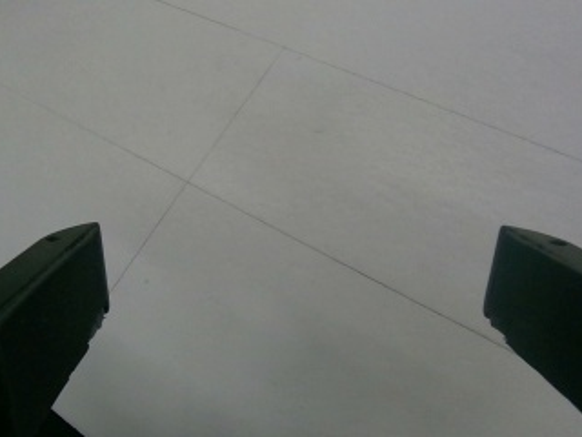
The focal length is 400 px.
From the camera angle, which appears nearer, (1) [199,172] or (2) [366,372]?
(2) [366,372]

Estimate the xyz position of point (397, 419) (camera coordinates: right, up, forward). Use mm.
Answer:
(39, -74, 149)

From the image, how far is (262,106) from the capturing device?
20.0cm

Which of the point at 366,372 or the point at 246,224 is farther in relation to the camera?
the point at 246,224

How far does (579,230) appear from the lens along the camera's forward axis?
17.4 cm

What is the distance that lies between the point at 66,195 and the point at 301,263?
4.65 inches

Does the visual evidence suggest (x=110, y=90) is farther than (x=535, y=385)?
Yes

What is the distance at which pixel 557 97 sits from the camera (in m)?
0.20

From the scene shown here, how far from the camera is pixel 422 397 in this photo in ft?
0.50

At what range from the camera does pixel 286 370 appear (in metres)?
0.15

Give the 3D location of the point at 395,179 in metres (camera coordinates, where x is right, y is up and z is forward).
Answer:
(0.047, 0.018, 0.184)

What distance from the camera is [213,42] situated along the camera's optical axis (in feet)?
0.71

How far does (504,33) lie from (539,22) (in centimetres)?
1.9

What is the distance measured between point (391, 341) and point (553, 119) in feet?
0.43

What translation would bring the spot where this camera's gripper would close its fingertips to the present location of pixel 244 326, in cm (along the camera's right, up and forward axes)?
(-1.8, -3.8, 4.8)

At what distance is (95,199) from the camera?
18.3cm

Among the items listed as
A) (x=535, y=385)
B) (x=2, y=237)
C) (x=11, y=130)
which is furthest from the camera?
(x=11, y=130)

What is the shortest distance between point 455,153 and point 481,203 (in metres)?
0.03

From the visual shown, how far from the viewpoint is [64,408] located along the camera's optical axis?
150mm

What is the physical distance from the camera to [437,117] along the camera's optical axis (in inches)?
7.71

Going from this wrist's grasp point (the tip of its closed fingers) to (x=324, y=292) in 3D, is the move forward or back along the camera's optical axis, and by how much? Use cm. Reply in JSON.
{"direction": "forward", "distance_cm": 5.3}

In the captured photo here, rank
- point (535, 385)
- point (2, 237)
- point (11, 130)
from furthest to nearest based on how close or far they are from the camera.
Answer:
1. point (11, 130)
2. point (2, 237)
3. point (535, 385)

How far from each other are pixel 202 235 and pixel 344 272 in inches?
2.52

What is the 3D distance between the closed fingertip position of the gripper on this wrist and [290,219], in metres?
0.07

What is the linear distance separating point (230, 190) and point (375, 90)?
8.9 centimetres

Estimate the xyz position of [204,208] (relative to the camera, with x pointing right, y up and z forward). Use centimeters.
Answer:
(-4.0, 0.5, 18.0)

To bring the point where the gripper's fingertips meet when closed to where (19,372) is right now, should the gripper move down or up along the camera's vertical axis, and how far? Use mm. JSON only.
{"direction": "down", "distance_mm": 17}
